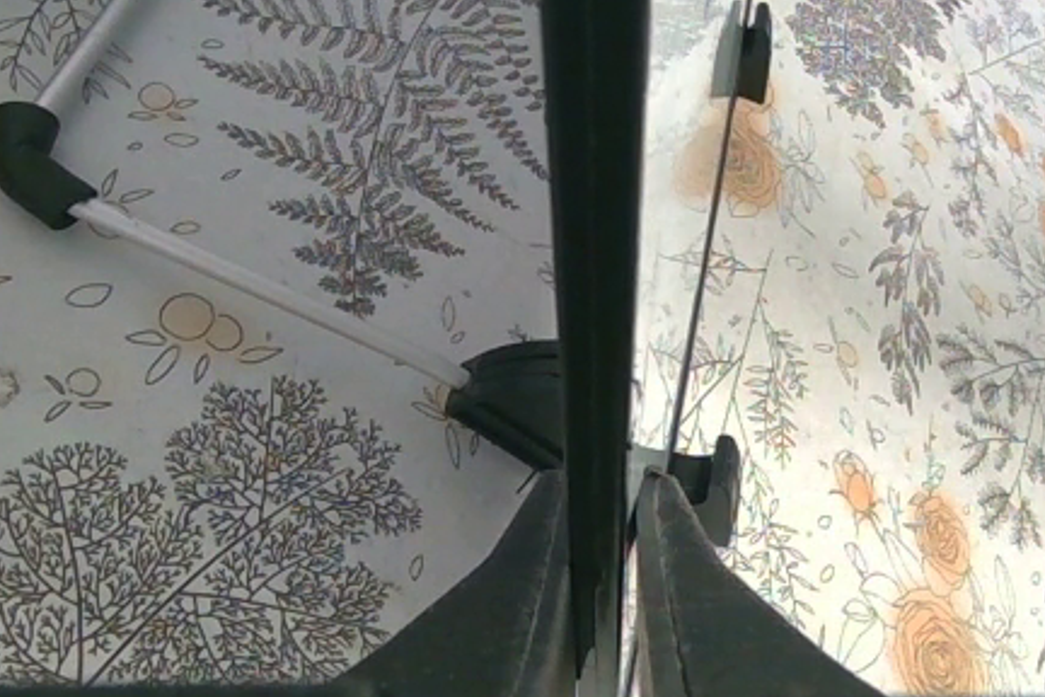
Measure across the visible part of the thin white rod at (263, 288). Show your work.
True size ≈ 8.6 cm
Edges: (80, 206), (468, 381)
Apparent size = sqrt((468 - 80)^2 + (381 - 206)^2) = 426 px
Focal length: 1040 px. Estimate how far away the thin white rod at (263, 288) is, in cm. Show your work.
Depth = focal length * true size / apparent size = 1040 * 8.6 / 426 = 21.0 cm
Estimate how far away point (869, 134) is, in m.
0.409
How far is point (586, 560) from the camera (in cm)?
10.3
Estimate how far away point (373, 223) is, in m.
0.242
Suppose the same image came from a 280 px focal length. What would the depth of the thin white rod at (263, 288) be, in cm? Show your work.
Depth = focal length * true size / apparent size = 280 * 8.6 / 426 = 5.7 cm
